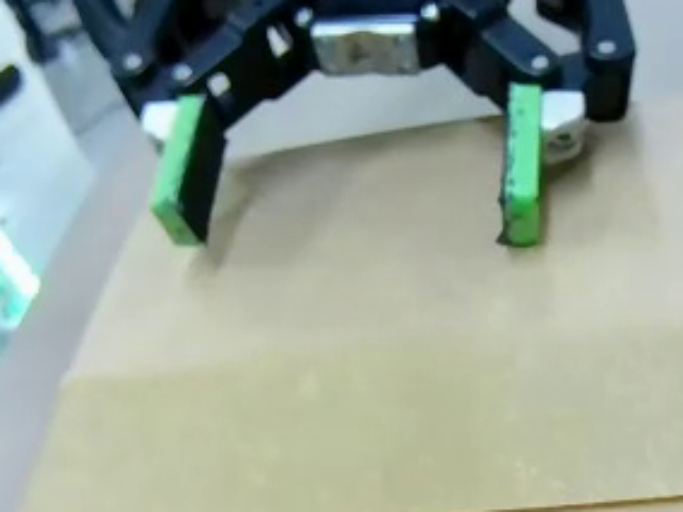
Comparing the spot at pixel 345,304 with the spot at pixel 578,364, the nearer to the camera is the spot at pixel 578,364.
Seen from the camera, the spot at pixel 104,231 lies at a depth of 49 cm.
Of the spot at pixel 518,373 and the spot at pixel 256,241, the one in front from the camera's view is the spot at pixel 518,373.
The z-distance from the camera to the spot at pixel 472,479 is 17 cm.
Relative to the camera, the spot at pixel 227,496 sits at a depth of 18 cm.
